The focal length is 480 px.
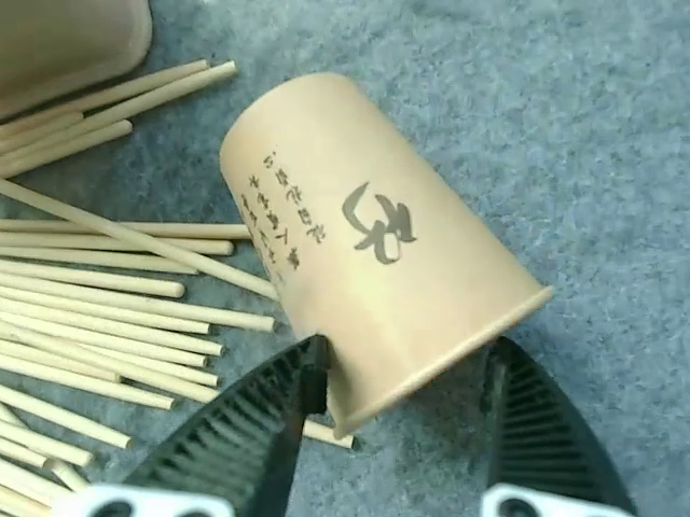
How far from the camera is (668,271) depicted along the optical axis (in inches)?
6.29

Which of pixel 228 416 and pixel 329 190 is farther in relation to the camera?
pixel 329 190

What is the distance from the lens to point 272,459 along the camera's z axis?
86mm

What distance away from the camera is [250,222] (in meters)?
0.14

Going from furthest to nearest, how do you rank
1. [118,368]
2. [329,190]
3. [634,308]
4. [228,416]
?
[118,368] → [634,308] → [329,190] → [228,416]

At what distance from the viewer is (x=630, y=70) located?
0.17m

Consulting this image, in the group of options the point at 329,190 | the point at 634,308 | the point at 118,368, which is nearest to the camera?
the point at 329,190

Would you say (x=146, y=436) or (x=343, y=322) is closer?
(x=343, y=322)

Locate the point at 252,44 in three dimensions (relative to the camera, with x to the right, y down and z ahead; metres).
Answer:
(-0.042, -0.085, 0.193)

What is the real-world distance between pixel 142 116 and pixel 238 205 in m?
0.09

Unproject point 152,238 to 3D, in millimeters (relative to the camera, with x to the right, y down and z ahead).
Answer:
(-81, -8, 193)

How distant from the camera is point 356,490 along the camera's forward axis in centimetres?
17.6

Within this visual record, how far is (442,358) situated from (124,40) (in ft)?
0.60

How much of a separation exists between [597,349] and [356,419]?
10.0cm

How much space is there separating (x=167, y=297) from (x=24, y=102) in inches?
4.14

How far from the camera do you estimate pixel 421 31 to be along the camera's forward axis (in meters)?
0.18

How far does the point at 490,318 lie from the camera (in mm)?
98

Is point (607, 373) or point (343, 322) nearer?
point (343, 322)

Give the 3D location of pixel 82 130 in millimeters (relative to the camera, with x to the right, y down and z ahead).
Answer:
(-113, -53, 201)

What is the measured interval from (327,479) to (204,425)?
0.333ft

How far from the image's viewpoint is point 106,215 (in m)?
0.20

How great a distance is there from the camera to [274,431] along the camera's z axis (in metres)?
0.09

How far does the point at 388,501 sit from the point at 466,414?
0.137ft
